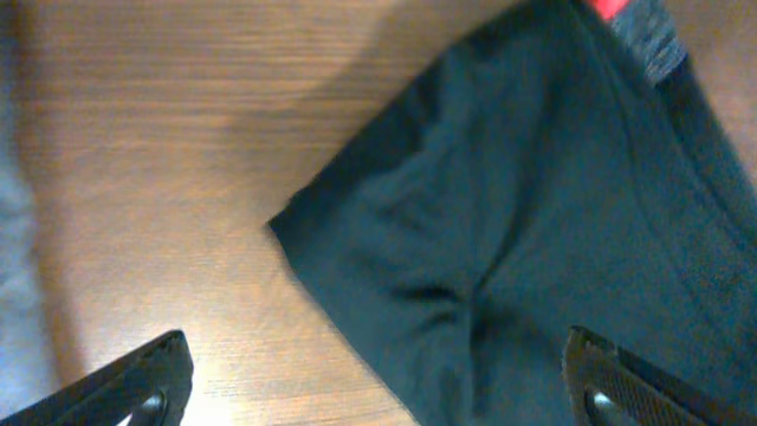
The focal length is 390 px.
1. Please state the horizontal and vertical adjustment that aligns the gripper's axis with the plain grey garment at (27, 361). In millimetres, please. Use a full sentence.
Aligning the claw with the plain grey garment at (27, 361) in the gripper's frame takes 173 mm left and 76 mm down.
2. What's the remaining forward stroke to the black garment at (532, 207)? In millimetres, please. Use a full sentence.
Along the tool axis, the black garment at (532, 207) sits beyond the tool tip by 116 mm.
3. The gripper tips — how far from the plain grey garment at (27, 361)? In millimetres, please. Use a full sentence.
Distance from the claw tips to the plain grey garment at (27, 361) is estimated at 200 mm.
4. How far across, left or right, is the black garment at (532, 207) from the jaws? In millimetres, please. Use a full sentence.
The lateral shift required before the jaws line up with the black garment at (532, 207) is 83 mm right.
